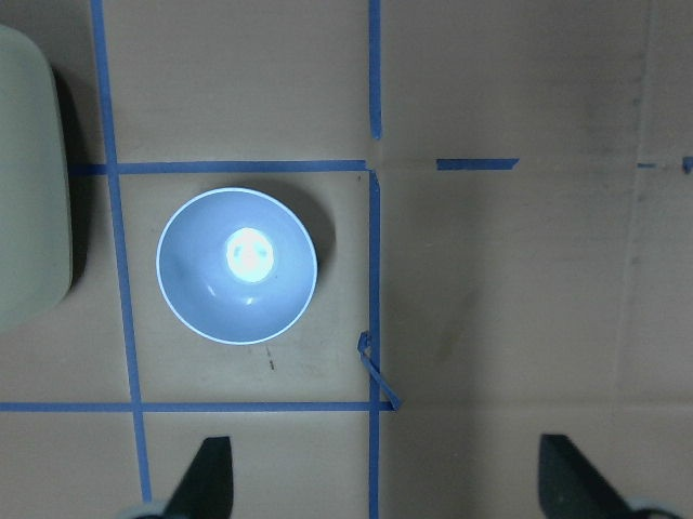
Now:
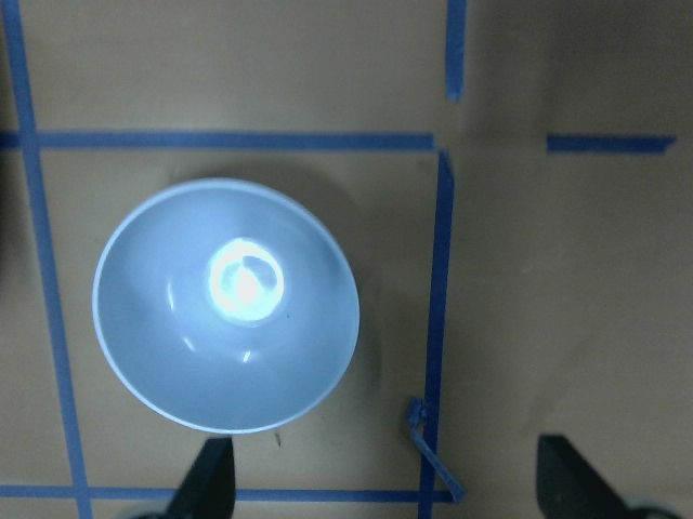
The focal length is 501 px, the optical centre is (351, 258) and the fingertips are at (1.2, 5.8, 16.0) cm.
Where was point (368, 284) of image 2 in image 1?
[327, 256]
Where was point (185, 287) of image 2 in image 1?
[211, 258]
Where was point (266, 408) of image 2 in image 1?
[262, 330]
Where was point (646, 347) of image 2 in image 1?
[515, 296]
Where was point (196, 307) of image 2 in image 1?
[217, 272]
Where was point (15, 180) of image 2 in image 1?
[102, 192]
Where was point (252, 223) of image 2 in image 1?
[253, 216]
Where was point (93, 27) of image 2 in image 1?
[154, 101]
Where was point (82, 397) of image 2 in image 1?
[140, 336]
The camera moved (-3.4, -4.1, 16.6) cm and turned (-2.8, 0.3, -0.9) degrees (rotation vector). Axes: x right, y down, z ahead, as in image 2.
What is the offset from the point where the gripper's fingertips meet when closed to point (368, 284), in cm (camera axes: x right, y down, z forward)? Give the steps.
Match in image 1: (327, 256)
Lens distortion: small
Corrected for the turn = (327, 256) rotated by (2.8, -0.3, 0.9) degrees = (325, 231)
Disparity in y = 231 - 284 = -53 px
Pixels from centre = 231 - 258 = -27 px
Depth = (focal length × move down - pixels from centre × move ahead) / disparity = (501 × (-4.1) - (-27) × 16.6) / (-53) = (-2054.1 - (-448.2)) / (-53) = -1605.9 / (-53) = 30.3 cm
Right of the camera = (x - centre x) × depth / focal length = (368 - 351) × 30.3 / 501 = 1.0 cm
Down from the camera = (y - centre y) × depth / focal length = (284 - 258) × 30.3 / 501 = 1.6 cm
From the fingertips = (right, down, depth) - fingertips = (1.0, 1.6, 30.3) - (1.2, 5.8, 16.0) = (-0.2, -4.2, 14.3) cm
Between the fingers? no
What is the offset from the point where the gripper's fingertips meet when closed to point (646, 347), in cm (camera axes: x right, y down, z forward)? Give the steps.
Match in image 1: (515, 296)
Lens distortion: small
Corrected for the turn = (515, 296) rotated by (2.8, -0.3, 0.9) degrees = (511, 274)
Disparity in x = 511 - 646 = -135 px
Pixels from centre = 511 - 351 = 160 px
Depth = (focal length × move right - pixels from centre × move ahead) / disparity = (501 × (-3.4) - 160 × 16.6) / (-135) = (-1703.4 - 2656) / (-135) = -4359.4 / (-135) = 32.3 cm
Right of the camera = (x - centre x) × depth / focal length = (646 - 351) × 32.3 / 501 = 19.0 cm
Down from the camera = (y - centre y) × depth / focal length = (347 - 258) × 32.3 / 501 = 5.7 cm
From the fingertips = (right, down, depth) - fingertips = (19.0, 5.7, 32.3) - (1.2, 5.8, 16.0) = (17.8, -0.1, 16.3) cm
Between the fingers? no
